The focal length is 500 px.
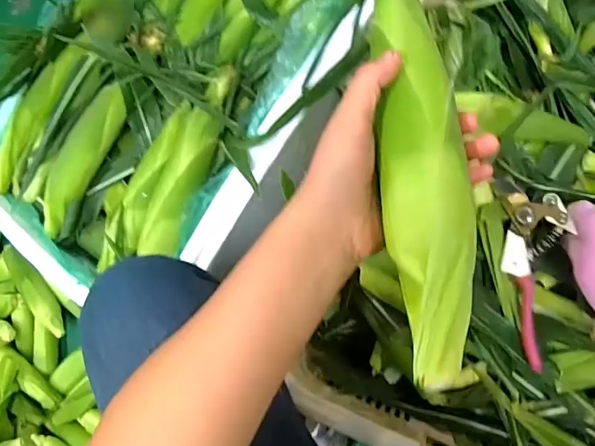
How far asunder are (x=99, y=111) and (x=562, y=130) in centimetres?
56.2

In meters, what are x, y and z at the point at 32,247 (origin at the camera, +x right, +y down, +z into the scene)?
(-0.362, 0.027, 0.607)

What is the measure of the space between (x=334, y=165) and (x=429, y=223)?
67 mm

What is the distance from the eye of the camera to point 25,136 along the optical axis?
65.3 centimetres

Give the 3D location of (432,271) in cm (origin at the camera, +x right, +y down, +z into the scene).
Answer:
(7.7, 2.8, 27.6)

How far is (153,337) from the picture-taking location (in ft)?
1.092

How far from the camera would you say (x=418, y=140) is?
0.288 m

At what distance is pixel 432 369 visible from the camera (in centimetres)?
26.9

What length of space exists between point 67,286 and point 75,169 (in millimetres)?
159

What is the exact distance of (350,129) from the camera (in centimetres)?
29.6

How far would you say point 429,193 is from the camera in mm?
281

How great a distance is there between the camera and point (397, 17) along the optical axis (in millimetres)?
313

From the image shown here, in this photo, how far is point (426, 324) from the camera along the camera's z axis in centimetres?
27.6

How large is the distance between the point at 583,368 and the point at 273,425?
11.92 inches

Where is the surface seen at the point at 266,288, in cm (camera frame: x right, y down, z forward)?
(-1.8, 3.8, 28.8)

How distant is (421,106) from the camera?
0.951 feet

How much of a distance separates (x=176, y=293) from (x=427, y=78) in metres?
0.227
